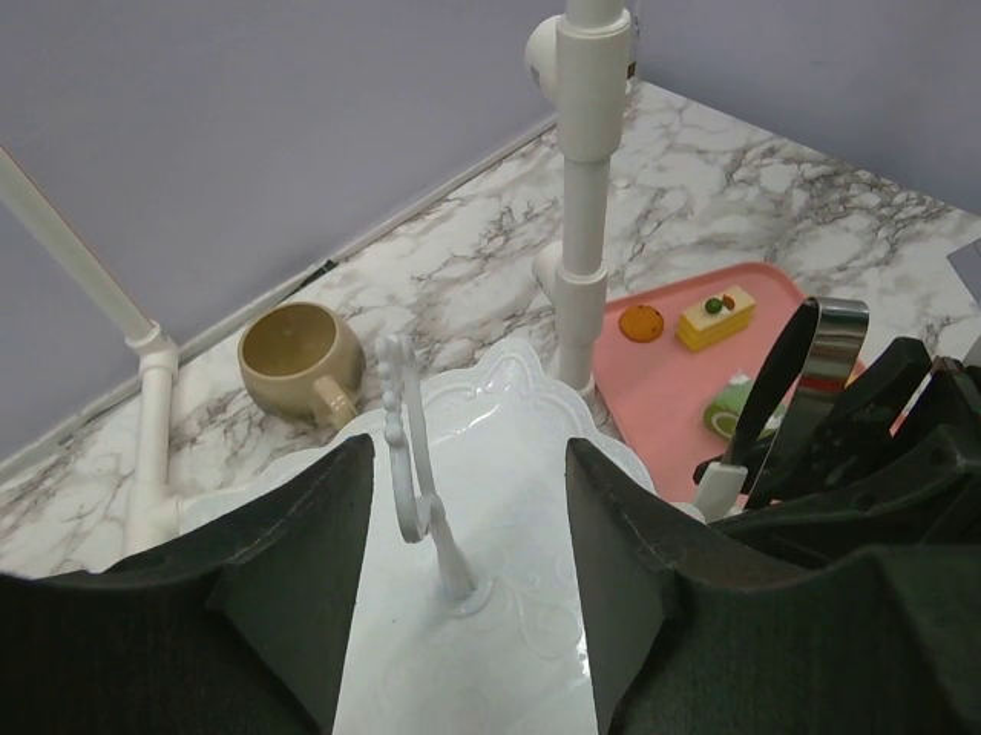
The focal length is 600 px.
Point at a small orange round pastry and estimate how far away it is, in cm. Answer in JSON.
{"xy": [638, 323], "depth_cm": 57.0}
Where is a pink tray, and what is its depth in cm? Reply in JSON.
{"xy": [667, 406], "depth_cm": 52.0}
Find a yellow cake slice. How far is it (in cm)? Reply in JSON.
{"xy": [718, 317], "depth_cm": 52.9}
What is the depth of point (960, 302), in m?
0.558
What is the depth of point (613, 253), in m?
0.639
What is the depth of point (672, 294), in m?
0.593
